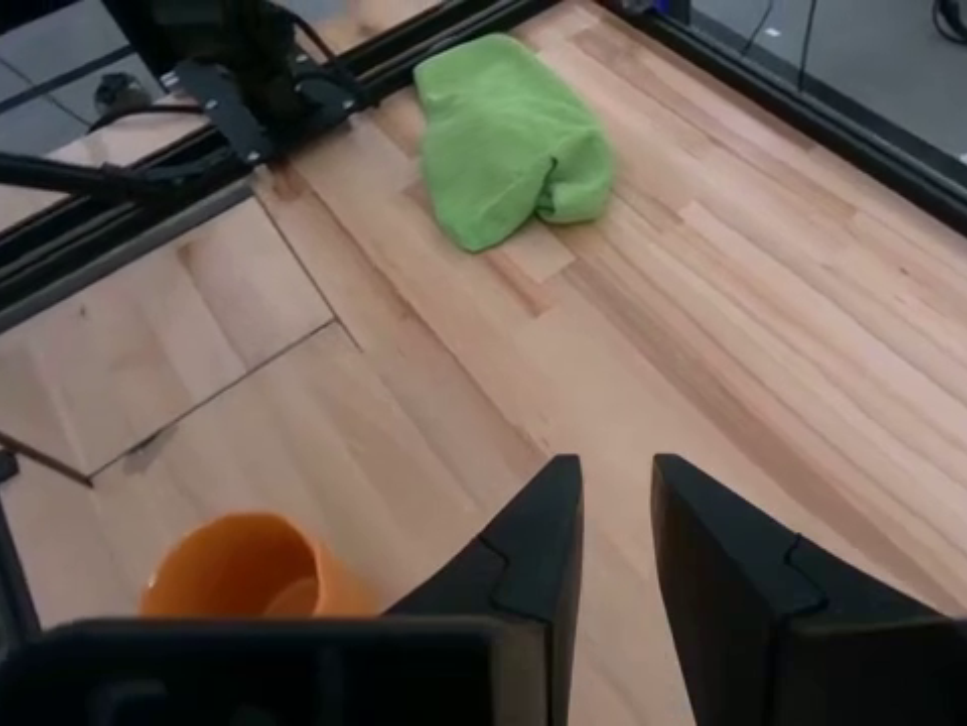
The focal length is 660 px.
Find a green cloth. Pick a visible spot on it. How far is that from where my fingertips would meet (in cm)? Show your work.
Where the fingertips would meet: pixel (629, 479), depth ≈ 10.9 cm
Green cloth: pixel (516, 154), depth ≈ 57.0 cm
Forward = object depth - fingertip depth = 57.0 - 10.9 = 46.1 cm
Right of the fingertips ≈ -5.4 cm
Down from the fingertips ≈ -20.5 cm
Straight-line distance = sqrt(forward^2 + right^2 + down^2) = sqrt(46.1^2 + (-5.4)^2 + (-20.5)^2) = 50.7 cm
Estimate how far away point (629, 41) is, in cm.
70.7
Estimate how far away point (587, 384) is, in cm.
49.6
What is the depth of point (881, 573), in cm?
40.9
